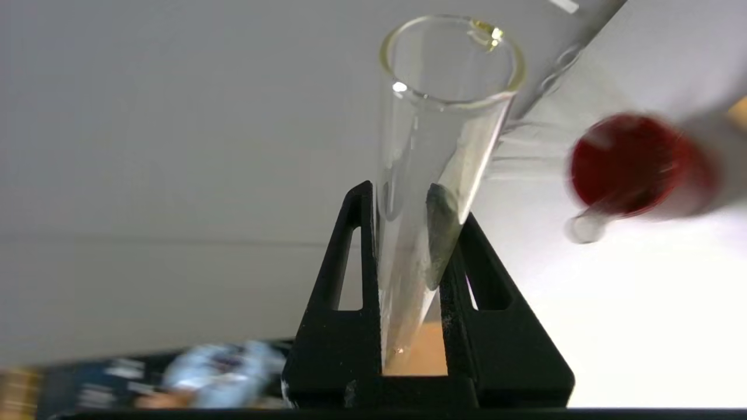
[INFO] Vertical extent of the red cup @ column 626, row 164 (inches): 3.6
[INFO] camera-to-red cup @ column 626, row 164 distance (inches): 12.7
